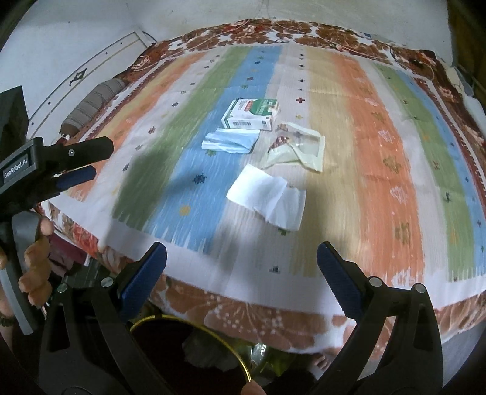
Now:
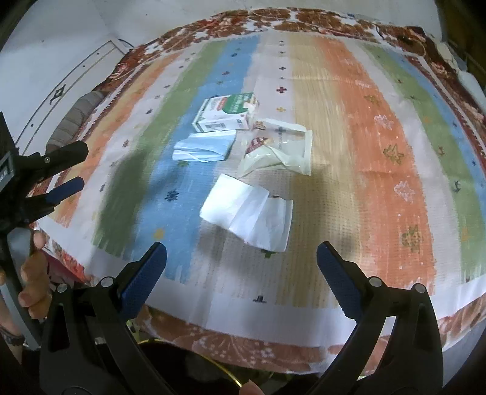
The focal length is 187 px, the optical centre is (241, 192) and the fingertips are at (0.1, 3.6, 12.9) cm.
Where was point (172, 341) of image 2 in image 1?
[183, 314]
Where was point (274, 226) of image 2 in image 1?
[290, 210]
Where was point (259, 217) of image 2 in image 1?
[278, 202]
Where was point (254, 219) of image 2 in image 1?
[274, 203]
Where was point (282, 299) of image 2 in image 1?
[294, 270]
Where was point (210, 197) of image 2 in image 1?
[237, 182]
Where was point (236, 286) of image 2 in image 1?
[254, 257]
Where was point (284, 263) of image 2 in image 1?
[296, 240]
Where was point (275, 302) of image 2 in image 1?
[288, 272]
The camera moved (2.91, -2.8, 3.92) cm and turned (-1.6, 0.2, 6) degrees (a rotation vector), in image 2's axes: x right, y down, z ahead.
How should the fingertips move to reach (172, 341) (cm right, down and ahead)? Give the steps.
Match in image 1: (183, 314)
Lens distortion: too large to triangulate
Estimated depth ≈ 17.0 cm
Right of the camera ≈ -8.9 cm
Down from the camera ≈ 19.2 cm
From the fingertips = (right, down, depth) − fingertips = (-8.9, 19.2, 17.0) − (0.1, 3.6, 12.9) = (-9.0, 15.6, 4.1) cm
Between the fingers? no
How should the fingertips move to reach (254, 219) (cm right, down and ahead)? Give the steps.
Match in image 1: (274, 203)
Lens distortion: small
Corrected for the turn = (274, 203) rotated by (1.6, -0.2, -6) degrees = (274, 194)
Disparity in y = 194 − 219 = -25 px
Pixels from centre = 194 − 192 = 2 px
Depth = (focal length × move down − pixels from centre × move ahead) / disparity = (187 × (-2.8) − 2 × 3.92) / (-25) = (-523.6 − 7.84) / (-25) = -531.44 / (-25) = 21.3 cm
Right of the camera = (x − centre x) × depth / focal length = (254 − 241) × 21.3 / 187 = 1.5 cm
Down from the camera = (y − centre y) × depth / focal length = (219 − 192) × 21.3 / 187 = 3.1 cm
From the fingertips = (right, down, depth) − fingertips = (1.5, 3.1, 21.3) − (0.1, 3.6, 12.9) = (1.4, -0.5, 8.4) cm
Between the fingers? no
